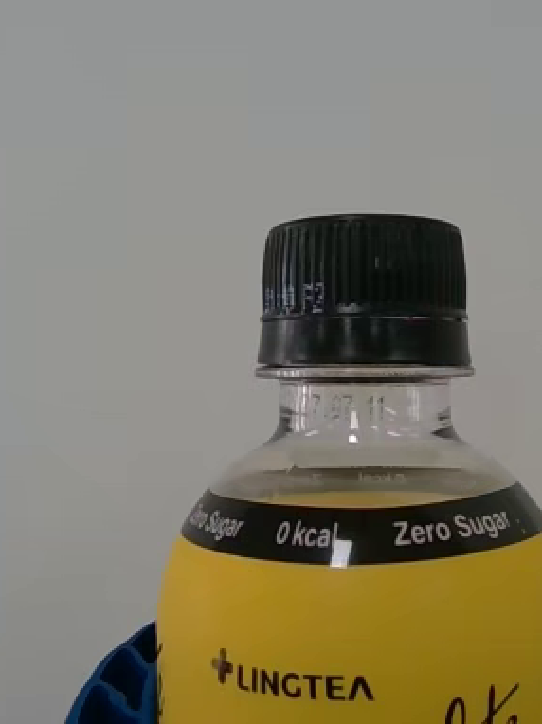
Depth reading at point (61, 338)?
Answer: 26.4 cm.
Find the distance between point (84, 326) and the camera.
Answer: 26.2 cm.
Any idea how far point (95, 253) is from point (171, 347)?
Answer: 4.2 cm.
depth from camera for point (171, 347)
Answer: 25.9 cm.
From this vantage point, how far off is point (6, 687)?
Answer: 27.8 cm.
